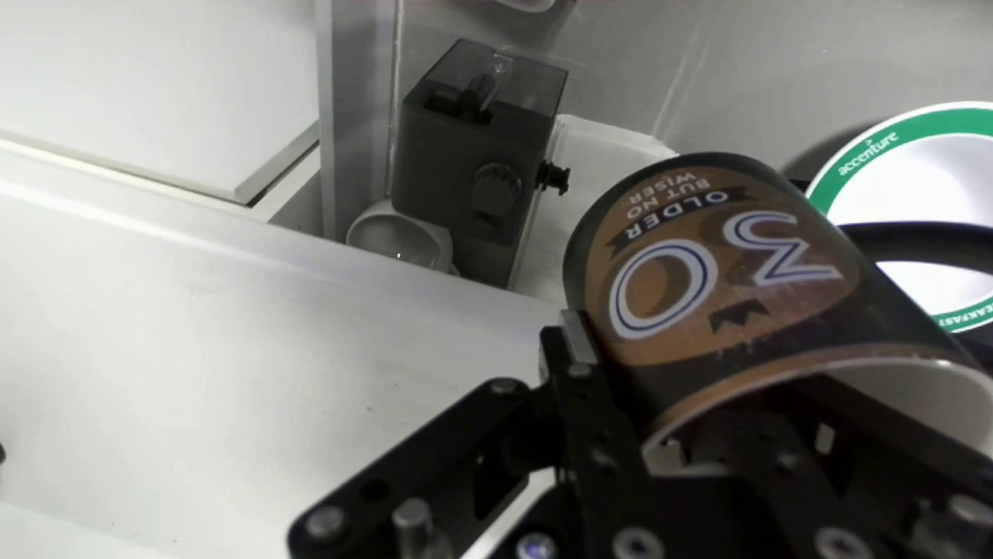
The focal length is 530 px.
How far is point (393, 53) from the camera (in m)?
0.425
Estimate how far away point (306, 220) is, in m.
0.438
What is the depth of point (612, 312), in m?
0.139
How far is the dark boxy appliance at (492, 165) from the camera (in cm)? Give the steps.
Real span ≈ 10.5 cm
Endpoints: (398, 137), (566, 188)
Span in the image = √((566 - 398)² + (188 - 137)²) = 176 px
Distance from the camera = focal length · real span / span in the image = 530 · 10.5 / 176 = 31.6 cm
